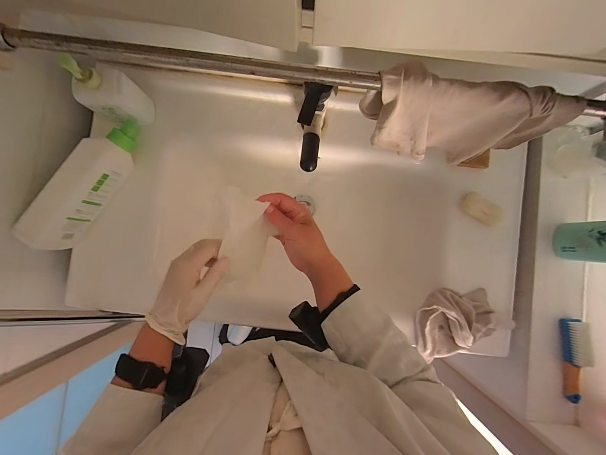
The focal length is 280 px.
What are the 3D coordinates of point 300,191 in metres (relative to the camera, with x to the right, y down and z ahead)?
(-0.006, -0.093, 0.725)

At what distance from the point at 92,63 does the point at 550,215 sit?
889 millimetres

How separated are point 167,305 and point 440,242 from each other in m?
0.529

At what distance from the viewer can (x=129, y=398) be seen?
1.028 ft

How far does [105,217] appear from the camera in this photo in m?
0.579

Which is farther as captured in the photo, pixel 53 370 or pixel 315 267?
pixel 53 370

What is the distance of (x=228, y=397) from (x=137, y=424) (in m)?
0.113

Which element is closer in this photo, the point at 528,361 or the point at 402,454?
the point at 402,454

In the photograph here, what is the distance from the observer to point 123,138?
1.734 feet

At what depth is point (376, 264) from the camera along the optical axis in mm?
669

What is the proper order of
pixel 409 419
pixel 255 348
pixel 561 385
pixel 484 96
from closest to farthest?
pixel 409 419
pixel 484 96
pixel 255 348
pixel 561 385

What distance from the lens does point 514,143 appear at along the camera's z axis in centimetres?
43.7

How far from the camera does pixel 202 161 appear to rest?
0.651 metres

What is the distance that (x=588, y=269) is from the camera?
1.836 ft

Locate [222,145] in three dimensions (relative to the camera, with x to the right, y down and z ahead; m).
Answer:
(-0.186, -0.188, 0.646)

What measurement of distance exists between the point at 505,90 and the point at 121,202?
684mm

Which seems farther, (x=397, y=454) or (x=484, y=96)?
(x=484, y=96)

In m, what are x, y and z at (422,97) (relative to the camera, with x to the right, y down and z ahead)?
(0.142, -0.155, 0.333)

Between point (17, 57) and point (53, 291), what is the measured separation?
423 mm

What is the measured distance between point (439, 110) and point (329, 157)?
35.8 cm

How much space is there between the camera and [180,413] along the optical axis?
27.6 centimetres

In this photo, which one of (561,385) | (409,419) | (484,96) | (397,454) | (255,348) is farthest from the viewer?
(561,385)

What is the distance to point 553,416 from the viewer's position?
0.526 metres
